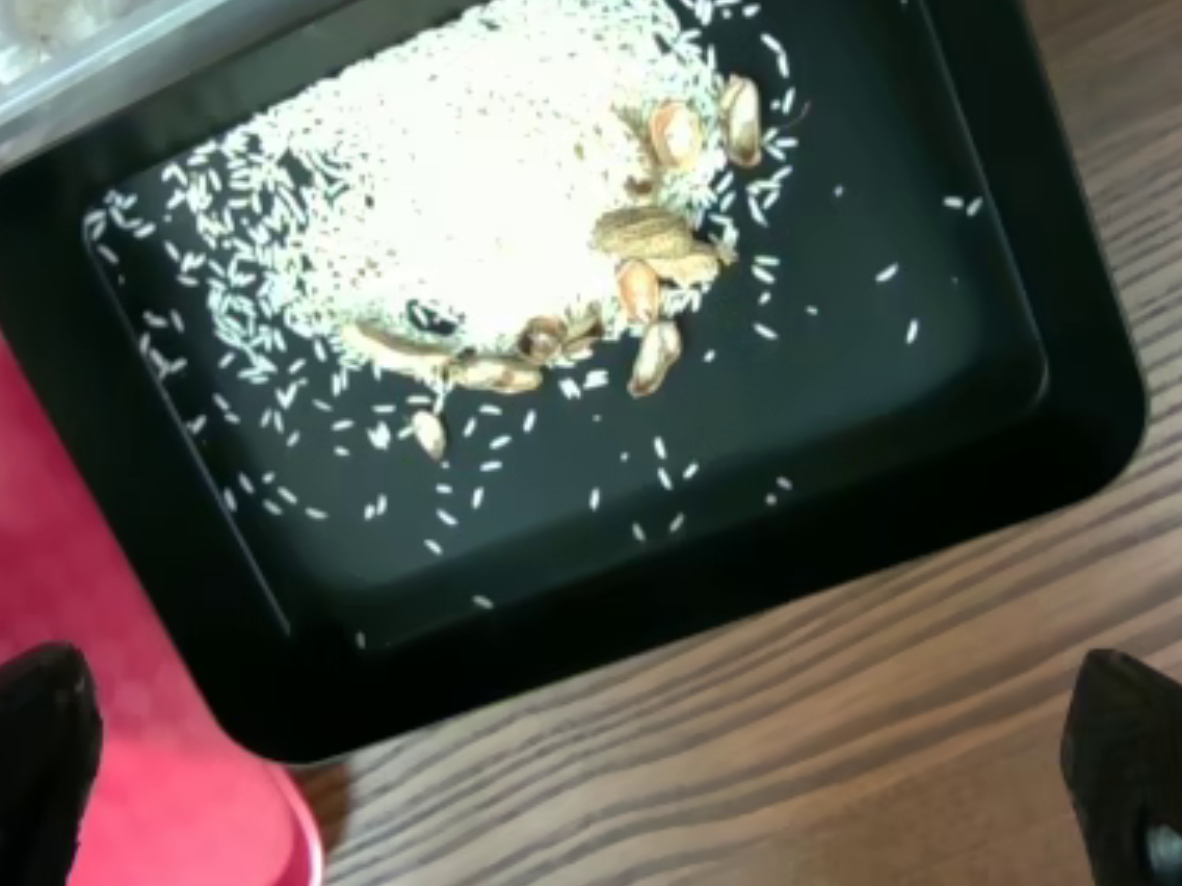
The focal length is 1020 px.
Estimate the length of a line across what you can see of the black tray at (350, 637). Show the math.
Real span ≈ 27.2 cm
Edges: (113, 523), (1045, 94)
Apparent span = √((1045 - 113)² + (523 - 94)²) = 1026 px
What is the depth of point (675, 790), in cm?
33.0
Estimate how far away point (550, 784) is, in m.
0.333
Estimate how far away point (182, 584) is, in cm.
29.6
